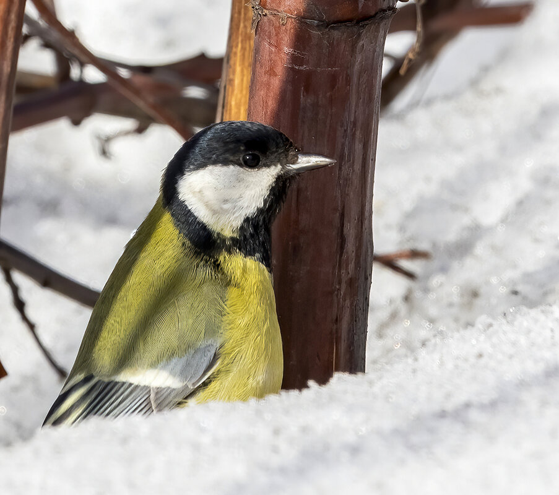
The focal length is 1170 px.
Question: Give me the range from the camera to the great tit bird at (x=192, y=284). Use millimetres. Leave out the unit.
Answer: 283

